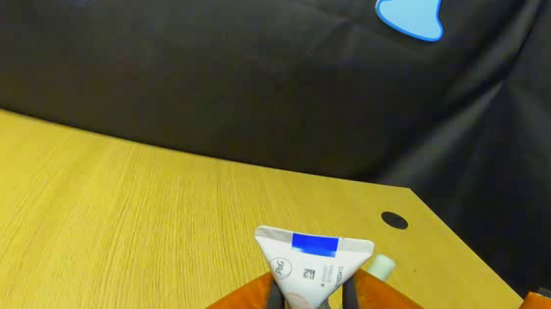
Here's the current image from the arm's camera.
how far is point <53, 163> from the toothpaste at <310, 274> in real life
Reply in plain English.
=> In the real scene, the toothpaste at <310, 274> and point <53, 163> are separated by 0.406 m, point to point.
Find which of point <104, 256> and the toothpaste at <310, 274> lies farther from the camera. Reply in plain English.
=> Seen from the camera, of point <104, 256> and the toothpaste at <310, 274> the further one is point <104, 256>.
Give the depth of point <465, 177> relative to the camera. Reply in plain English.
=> The camera sees point <465, 177> at a depth of 0.735 m.
